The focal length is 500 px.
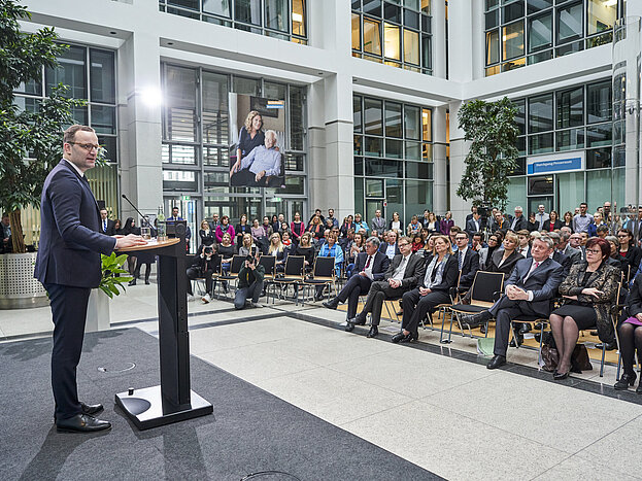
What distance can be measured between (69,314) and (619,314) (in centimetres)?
564

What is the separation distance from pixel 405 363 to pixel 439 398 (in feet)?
3.80

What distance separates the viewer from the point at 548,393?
4483 millimetres

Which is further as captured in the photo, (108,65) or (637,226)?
(108,65)

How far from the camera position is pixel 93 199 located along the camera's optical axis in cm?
341

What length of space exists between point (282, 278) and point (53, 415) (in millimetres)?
6475

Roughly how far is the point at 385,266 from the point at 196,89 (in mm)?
11515

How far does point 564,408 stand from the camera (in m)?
4.12

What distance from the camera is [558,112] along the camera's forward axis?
20.1 meters

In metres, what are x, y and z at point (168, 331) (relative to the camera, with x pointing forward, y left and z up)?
(3.64, 1.13, -0.67)

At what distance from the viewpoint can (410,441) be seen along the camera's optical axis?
346 centimetres

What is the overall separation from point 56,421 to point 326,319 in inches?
198

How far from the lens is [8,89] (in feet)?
30.4

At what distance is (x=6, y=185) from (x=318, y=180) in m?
11.8

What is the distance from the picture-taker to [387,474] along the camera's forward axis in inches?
115

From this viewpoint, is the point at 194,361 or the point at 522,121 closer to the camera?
the point at 194,361

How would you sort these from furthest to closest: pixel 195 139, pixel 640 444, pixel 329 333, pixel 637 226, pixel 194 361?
1. pixel 195 139
2. pixel 637 226
3. pixel 329 333
4. pixel 194 361
5. pixel 640 444

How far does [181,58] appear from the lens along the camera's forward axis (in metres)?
15.9

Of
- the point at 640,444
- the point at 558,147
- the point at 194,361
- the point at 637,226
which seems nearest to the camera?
the point at 640,444

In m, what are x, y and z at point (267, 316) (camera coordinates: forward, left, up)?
(8.40, 0.91, -1.29)

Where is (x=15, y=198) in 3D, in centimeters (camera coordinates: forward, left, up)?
(879, 547, 76)

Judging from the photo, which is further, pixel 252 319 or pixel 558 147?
pixel 558 147

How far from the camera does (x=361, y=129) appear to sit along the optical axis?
67.7 feet
